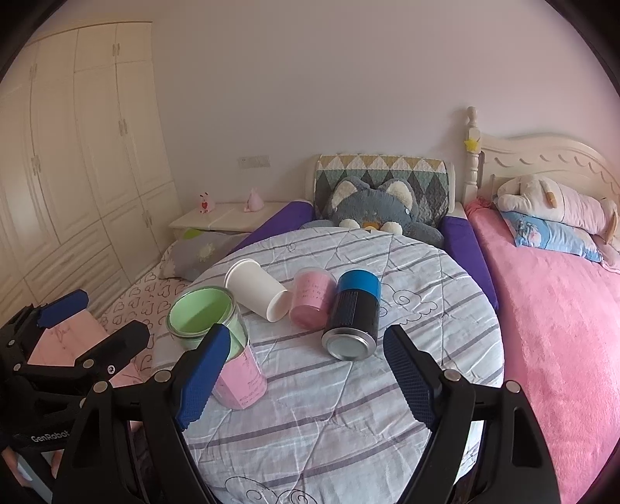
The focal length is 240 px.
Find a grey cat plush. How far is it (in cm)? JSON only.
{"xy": [372, 209], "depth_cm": 96.6}
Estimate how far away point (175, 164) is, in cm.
173.7
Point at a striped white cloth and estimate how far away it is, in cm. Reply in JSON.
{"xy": [348, 407], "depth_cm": 22.2}
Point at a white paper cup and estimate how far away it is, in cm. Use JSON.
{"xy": [257, 289], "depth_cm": 33.8}
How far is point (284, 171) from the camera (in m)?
1.421
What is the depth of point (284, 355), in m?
0.298
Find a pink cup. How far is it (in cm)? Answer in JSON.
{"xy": [312, 297], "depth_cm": 31.0}
